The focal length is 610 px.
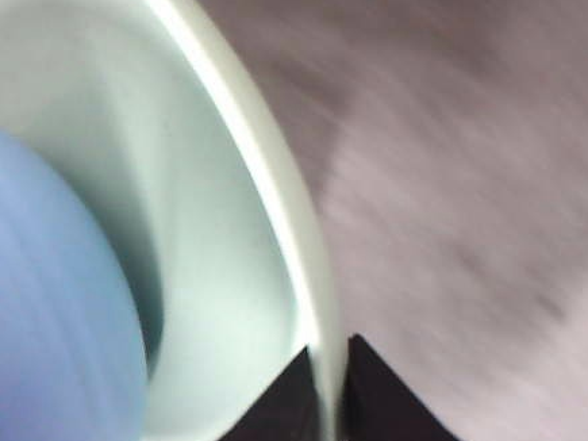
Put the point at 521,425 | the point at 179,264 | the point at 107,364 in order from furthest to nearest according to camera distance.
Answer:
the point at 521,425 > the point at 179,264 > the point at 107,364

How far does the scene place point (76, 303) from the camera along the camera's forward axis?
121mm

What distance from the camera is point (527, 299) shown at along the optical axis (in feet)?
0.568

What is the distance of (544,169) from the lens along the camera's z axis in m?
0.163

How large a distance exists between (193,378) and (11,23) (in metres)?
0.093

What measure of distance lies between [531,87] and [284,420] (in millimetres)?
117

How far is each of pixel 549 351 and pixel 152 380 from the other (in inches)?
4.34

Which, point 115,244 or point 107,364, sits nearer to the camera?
point 107,364

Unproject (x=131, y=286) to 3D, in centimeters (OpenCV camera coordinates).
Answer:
(-4.0, 1.6, 15.4)

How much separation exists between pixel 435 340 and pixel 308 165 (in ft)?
0.228

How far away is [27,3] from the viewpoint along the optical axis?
0.139 metres

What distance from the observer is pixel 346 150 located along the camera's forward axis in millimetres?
192

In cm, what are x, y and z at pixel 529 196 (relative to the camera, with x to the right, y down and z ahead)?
(6.6, -0.7, 16.7)

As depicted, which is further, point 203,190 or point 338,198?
point 338,198

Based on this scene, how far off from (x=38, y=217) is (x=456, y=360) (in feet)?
0.416

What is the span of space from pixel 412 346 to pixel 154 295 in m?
0.087

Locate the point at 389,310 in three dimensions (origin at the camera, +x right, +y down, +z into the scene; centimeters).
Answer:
(3.1, 2.9, 19.7)

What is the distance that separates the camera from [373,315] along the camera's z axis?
20.0 centimetres

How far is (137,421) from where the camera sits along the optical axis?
0.440 feet

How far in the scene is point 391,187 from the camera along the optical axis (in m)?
0.187

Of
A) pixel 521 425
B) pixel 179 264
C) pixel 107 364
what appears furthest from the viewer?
pixel 521 425

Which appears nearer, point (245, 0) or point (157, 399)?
point (157, 399)

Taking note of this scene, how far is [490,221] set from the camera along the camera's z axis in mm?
174
